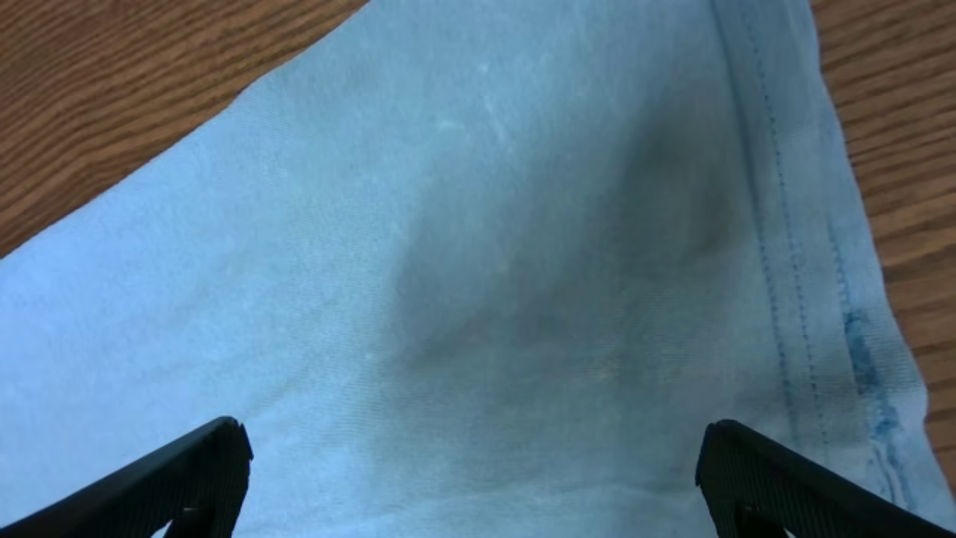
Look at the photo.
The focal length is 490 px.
> please estimate depth for the grey garment at column 496, row 259
14.6 cm, roughly.
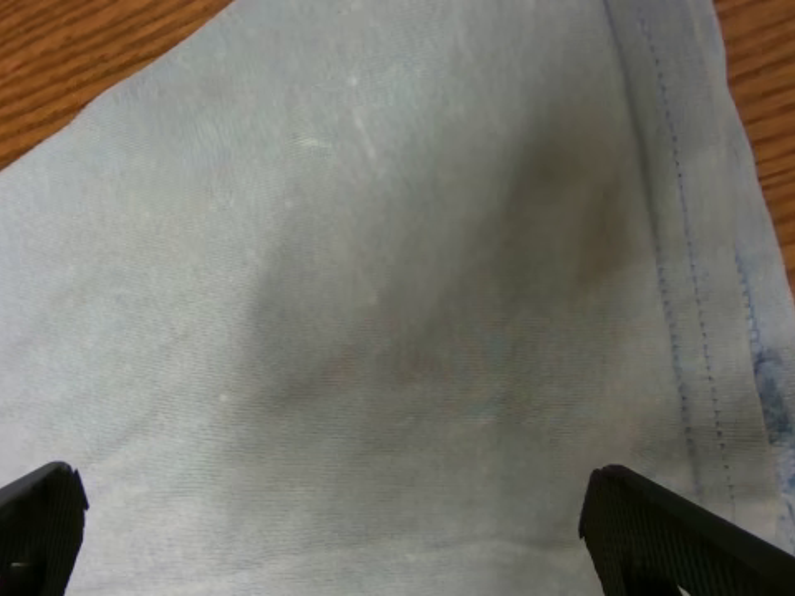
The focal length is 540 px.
> please estimate depth for the grey garment at column 365, row 287
14.6 cm, roughly.
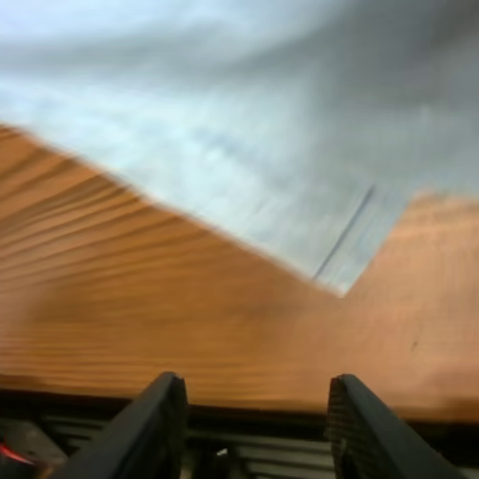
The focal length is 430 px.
> please estimate depth for the grey garment at column 278, row 112
15.4 cm, roughly.
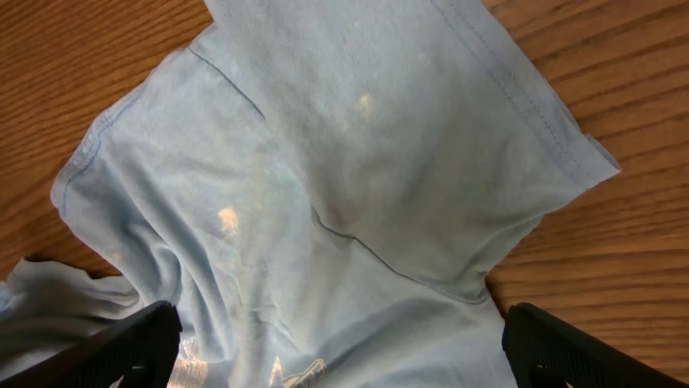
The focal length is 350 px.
> please estimate depth for the T-shirt at column 305, row 188
19.5 cm, roughly.
